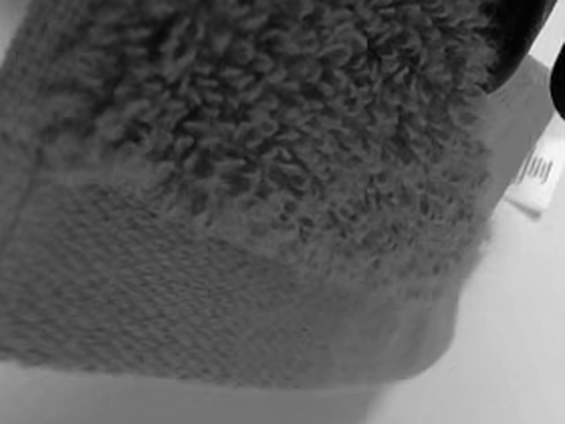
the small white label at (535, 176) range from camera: 14 in
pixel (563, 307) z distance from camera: 13 in
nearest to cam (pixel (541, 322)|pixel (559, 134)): pixel (541, 322)
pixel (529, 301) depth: 12 in
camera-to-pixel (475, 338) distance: 11 in
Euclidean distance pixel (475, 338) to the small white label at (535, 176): 4 in
